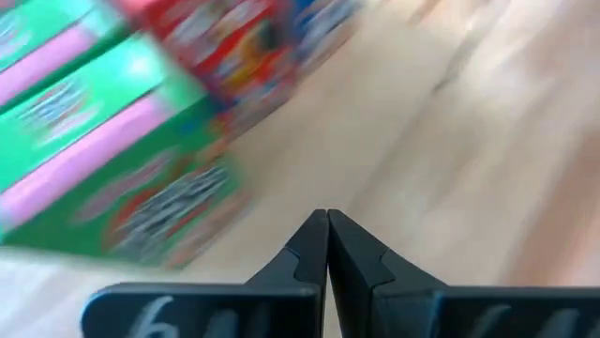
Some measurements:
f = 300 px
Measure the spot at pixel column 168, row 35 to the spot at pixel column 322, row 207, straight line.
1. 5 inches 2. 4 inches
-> 1
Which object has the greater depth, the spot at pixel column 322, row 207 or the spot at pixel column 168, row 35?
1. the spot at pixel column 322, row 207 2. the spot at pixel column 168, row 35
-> 1
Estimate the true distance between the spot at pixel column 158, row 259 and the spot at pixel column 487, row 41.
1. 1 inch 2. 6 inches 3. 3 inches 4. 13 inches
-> 4
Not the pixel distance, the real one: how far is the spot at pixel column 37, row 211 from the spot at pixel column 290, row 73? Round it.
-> 6 inches
